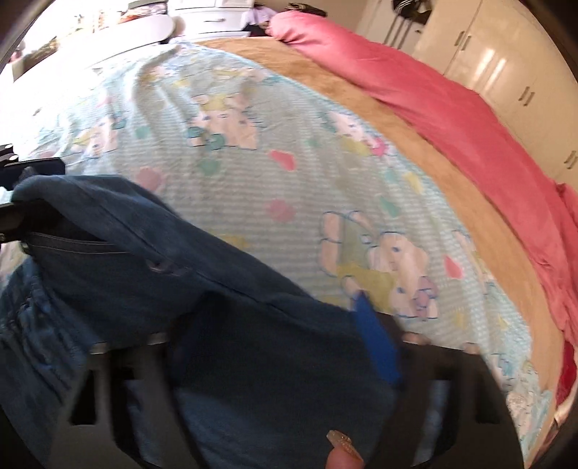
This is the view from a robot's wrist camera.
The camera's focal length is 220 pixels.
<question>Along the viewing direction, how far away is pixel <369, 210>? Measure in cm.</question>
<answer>19.9cm</answer>
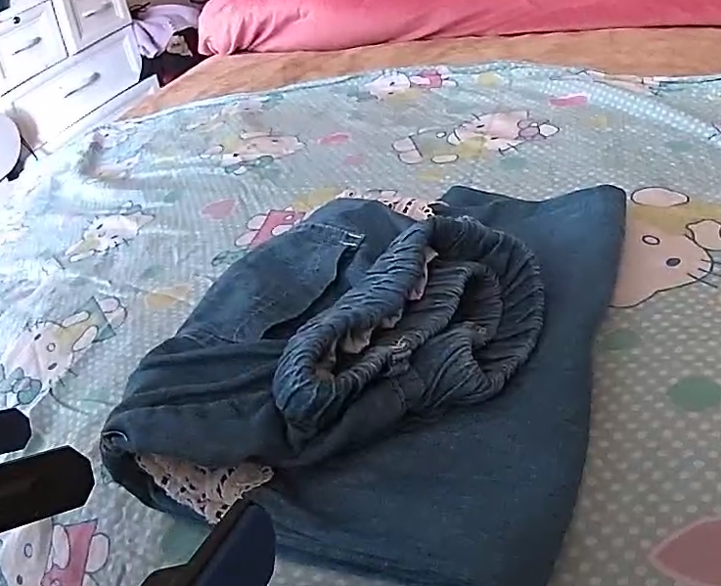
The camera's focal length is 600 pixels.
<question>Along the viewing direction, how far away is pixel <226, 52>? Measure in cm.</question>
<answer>107.4cm</answer>
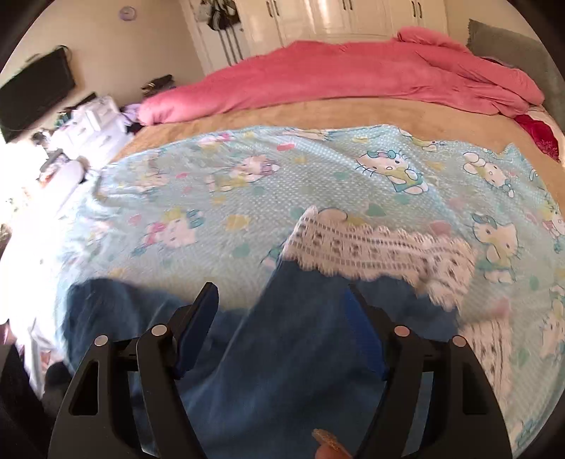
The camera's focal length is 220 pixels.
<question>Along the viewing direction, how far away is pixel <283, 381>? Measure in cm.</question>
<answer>13.3cm</answer>
